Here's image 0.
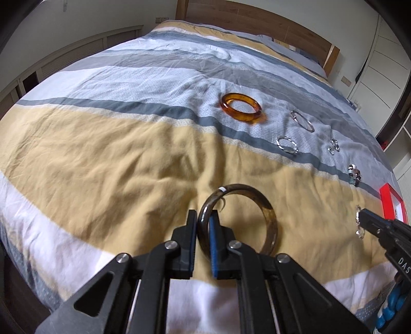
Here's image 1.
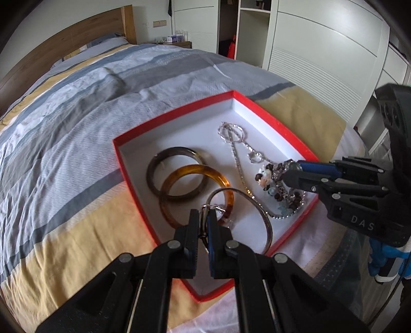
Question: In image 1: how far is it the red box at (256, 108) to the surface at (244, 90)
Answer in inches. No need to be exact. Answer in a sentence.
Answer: The segment joining the red box at (256, 108) and the surface at (244, 90) has a length of 4 inches.

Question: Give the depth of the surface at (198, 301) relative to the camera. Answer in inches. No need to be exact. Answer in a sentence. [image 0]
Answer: The distance from the camera to the surface at (198, 301) comes out to 4 inches.

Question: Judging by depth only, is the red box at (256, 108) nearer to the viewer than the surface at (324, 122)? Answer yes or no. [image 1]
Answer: yes

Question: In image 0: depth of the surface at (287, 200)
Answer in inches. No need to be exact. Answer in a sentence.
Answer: The surface at (287, 200) is at a depth of 6 inches.

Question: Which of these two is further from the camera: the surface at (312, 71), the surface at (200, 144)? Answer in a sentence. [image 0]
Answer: Of the surface at (312, 71) and the surface at (200, 144), the more distant from the viewpoint is the surface at (312, 71).

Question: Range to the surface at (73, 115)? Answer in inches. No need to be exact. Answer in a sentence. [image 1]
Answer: The camera sees the surface at (73, 115) at a depth of 11 inches.

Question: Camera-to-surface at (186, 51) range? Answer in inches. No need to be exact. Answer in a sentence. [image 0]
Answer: The distance from the camera to the surface at (186, 51) comes out to 19 inches.

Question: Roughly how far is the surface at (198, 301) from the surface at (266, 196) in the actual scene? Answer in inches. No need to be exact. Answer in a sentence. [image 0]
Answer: Measured in 3D, the distance from the surface at (198, 301) to the surface at (266, 196) is 5 inches.

